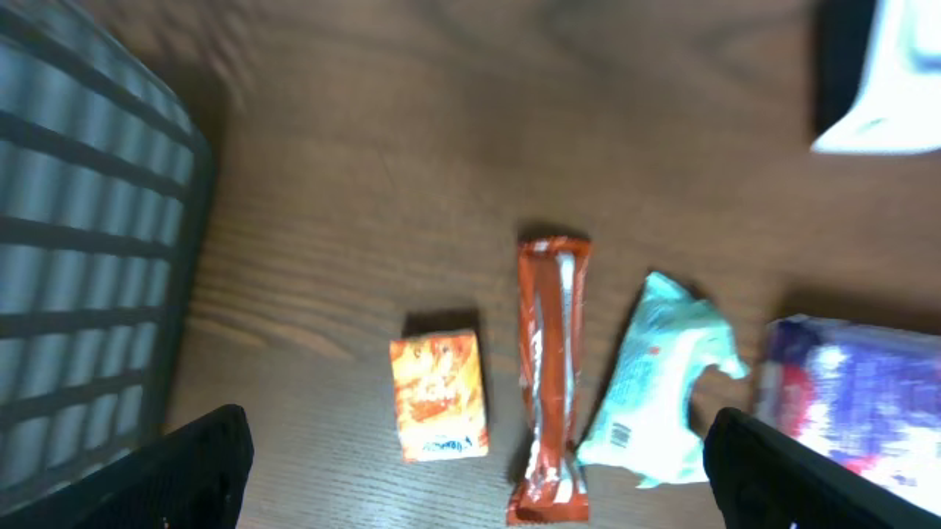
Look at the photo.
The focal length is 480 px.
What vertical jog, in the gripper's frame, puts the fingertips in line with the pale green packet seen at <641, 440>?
13.8 cm down
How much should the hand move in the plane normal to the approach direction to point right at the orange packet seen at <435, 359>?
2.3 cm left / 10.3 cm down
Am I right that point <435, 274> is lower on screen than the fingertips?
no
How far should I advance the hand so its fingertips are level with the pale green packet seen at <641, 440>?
13.0 cm
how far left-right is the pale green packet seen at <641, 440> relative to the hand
9.6 cm right
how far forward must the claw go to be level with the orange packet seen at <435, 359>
16.0 cm
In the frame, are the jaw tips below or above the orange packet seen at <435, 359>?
below
